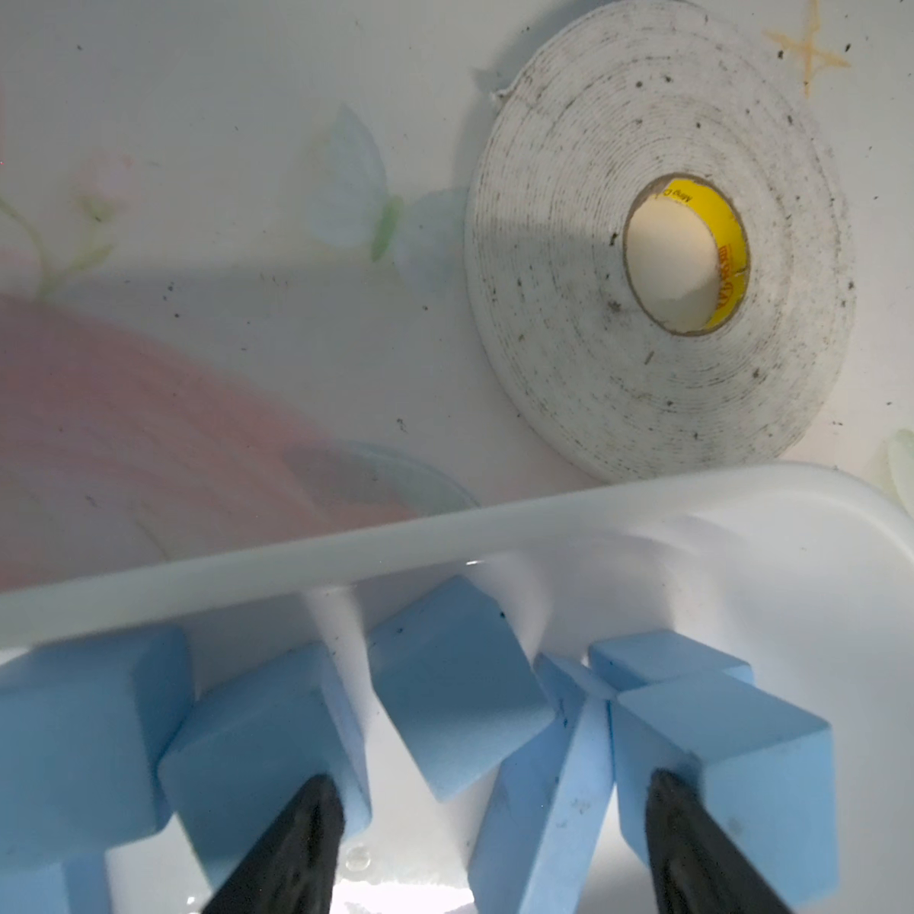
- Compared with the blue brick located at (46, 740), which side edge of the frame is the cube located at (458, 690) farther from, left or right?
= left
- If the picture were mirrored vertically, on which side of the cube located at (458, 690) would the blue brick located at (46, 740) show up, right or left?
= left
